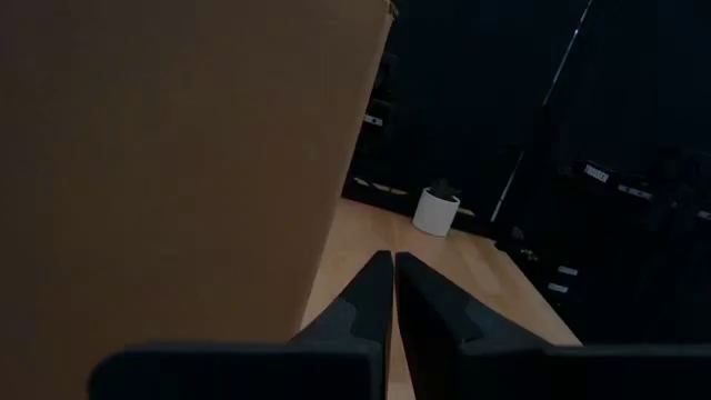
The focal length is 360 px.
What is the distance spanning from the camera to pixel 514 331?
60 millimetres

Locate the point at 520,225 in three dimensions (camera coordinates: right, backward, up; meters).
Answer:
(0.342, -0.756, -0.045)

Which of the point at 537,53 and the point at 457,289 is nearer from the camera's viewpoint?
the point at 457,289

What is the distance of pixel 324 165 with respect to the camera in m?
0.145

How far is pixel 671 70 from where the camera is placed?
0.672m

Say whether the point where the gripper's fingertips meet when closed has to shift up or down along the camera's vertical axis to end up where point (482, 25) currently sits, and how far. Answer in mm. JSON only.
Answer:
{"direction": "up", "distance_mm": 359}

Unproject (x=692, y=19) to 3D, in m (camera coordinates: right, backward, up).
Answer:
(0.616, -0.659, 0.340)

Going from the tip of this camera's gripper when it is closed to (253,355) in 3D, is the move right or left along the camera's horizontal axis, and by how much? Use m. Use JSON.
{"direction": "left", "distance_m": 0.020}

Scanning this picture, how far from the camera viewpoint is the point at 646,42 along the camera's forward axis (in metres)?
0.667

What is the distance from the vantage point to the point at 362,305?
0.229ft

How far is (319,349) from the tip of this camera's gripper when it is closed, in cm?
7.7

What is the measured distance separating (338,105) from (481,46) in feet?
2.139

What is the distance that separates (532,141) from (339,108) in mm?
684

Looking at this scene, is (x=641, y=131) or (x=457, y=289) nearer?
(x=457, y=289)

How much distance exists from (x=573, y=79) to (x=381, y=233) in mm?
487

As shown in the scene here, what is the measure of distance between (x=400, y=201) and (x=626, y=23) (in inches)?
21.05

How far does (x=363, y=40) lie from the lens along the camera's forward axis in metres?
0.133

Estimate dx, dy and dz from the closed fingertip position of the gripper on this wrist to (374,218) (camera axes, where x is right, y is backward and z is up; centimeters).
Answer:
(1.9, -53.0, -0.7)

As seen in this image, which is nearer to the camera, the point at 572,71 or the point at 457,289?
the point at 457,289

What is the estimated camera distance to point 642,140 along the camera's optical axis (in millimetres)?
696

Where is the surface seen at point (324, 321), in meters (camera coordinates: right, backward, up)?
(-0.006, -0.064, -0.021)

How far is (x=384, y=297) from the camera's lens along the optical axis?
0.242 feet

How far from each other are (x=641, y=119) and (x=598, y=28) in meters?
0.194

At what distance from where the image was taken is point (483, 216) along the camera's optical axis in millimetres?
762

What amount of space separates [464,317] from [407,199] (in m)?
0.665
